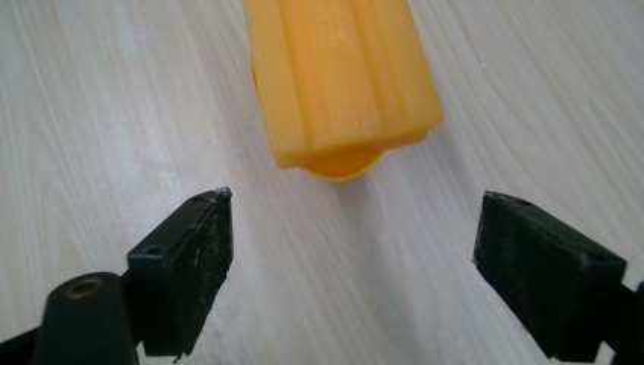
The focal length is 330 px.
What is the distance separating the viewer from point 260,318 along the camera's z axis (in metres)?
0.196

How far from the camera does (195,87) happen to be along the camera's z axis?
22.5cm

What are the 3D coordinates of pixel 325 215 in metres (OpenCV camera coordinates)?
(0.003, 0.021, 0.208)

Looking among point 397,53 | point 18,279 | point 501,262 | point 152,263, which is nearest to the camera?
point 152,263

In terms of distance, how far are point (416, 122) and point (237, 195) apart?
4.92 inches

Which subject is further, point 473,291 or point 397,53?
point 473,291

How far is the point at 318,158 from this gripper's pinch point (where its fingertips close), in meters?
0.036

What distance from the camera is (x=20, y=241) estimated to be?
0.202 metres

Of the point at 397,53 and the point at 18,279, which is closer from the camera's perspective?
the point at 397,53

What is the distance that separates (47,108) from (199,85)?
102mm

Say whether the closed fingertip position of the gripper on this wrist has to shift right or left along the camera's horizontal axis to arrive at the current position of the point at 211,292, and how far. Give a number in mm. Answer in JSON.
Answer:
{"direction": "left", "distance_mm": 36}

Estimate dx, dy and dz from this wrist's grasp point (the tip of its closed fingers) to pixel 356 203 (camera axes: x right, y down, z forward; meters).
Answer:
(0.013, 0.007, 0.098)

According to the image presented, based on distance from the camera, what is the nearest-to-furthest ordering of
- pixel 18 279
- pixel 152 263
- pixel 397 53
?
pixel 152 263 < pixel 397 53 < pixel 18 279

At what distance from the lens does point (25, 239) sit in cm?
20.2

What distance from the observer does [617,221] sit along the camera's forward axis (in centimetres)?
20.9

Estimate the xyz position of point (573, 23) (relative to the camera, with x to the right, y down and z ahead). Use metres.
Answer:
(0.182, -0.115, 0.237)

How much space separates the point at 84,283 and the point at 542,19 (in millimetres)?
304

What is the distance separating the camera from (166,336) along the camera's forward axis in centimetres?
6.6

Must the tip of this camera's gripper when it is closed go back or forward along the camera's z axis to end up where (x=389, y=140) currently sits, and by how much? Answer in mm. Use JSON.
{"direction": "forward", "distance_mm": 24}

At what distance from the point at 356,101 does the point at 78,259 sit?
0.637 feet

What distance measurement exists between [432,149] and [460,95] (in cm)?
4.5

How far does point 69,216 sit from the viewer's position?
20.6 cm

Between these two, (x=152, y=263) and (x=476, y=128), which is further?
(x=476, y=128)

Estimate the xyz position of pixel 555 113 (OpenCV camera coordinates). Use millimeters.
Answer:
(159, -47, 224)

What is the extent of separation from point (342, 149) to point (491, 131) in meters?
0.137

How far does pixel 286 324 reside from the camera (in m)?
0.195

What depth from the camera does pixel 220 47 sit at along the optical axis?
23.2 cm
